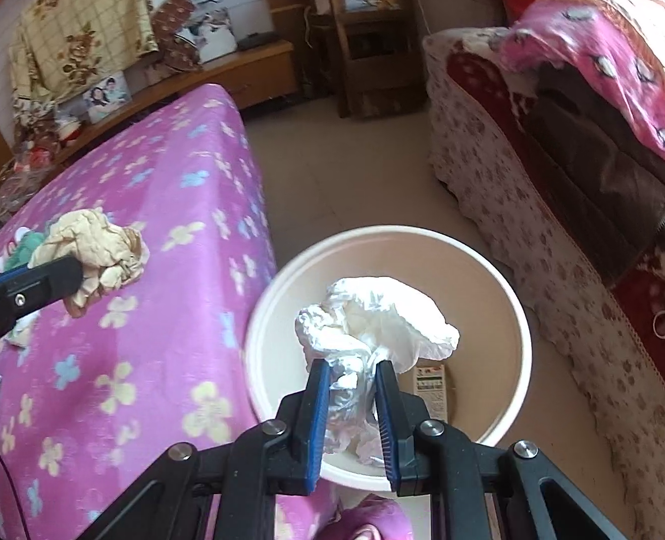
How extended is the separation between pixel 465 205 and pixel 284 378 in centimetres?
68.7

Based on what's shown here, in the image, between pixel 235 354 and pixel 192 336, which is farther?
pixel 235 354

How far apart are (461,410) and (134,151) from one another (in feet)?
2.358

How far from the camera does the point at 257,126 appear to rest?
1.445 m

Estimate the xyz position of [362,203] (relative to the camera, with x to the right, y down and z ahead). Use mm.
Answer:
(90, -204, 935)

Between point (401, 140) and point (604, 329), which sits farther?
point (401, 140)

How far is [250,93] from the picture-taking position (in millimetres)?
1265

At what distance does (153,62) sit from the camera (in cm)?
116.3

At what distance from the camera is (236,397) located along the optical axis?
0.192 metres

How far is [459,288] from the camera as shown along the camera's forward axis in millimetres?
333

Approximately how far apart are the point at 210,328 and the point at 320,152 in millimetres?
1088

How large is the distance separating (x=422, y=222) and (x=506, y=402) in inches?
26.80

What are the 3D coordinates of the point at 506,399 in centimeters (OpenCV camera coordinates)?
(15.1, 11.2, 22.3)

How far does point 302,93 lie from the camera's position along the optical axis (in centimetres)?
153.6

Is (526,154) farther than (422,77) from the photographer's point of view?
No

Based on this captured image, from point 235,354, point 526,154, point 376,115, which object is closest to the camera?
point 235,354

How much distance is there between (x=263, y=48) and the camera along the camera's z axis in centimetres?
116.6

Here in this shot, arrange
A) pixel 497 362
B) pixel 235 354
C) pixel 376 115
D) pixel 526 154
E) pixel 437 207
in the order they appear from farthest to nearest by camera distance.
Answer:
pixel 376 115
pixel 437 207
pixel 526 154
pixel 497 362
pixel 235 354

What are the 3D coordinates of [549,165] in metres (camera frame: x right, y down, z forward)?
(0.312, -0.158, 0.353)

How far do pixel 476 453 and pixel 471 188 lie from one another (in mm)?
763

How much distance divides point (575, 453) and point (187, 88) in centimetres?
183.2

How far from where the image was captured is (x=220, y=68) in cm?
112.9

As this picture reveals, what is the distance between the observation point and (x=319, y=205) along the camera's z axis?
958 mm
